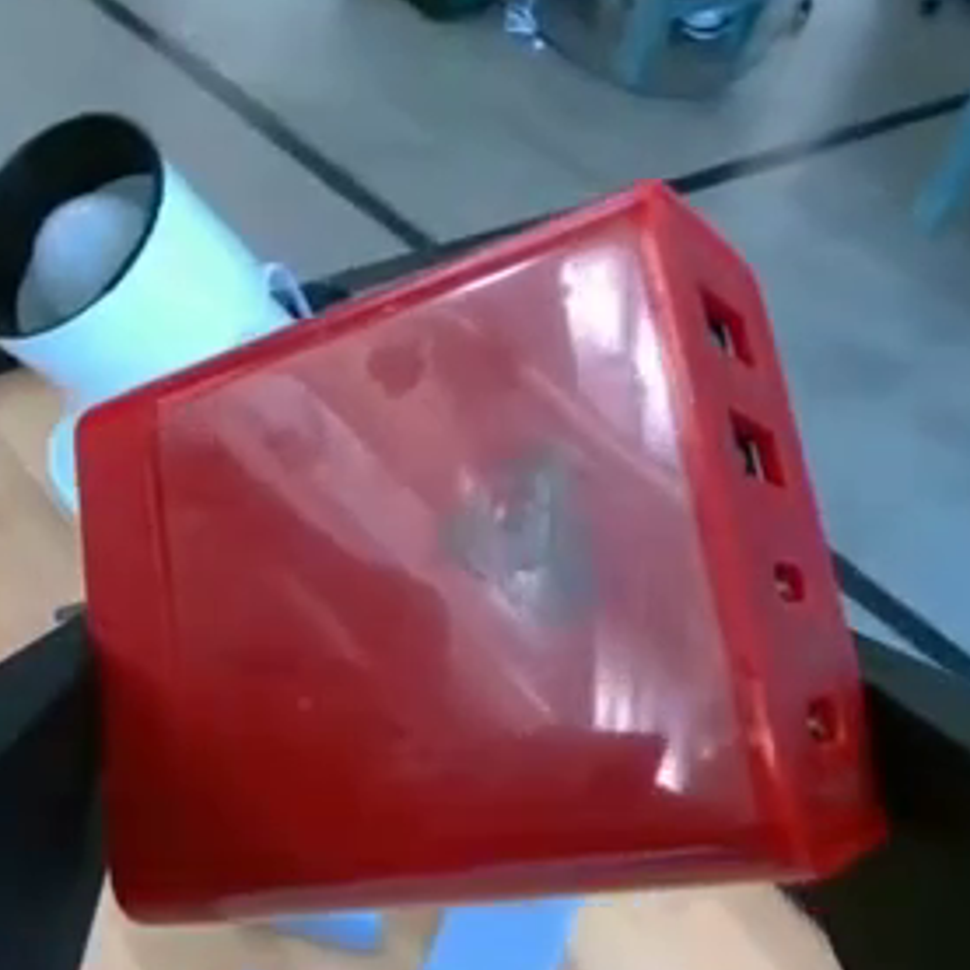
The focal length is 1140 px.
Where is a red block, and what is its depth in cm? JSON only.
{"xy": [456, 600], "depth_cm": 8.0}
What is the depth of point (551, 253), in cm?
7.9
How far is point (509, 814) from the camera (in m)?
0.076
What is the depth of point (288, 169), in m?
2.661
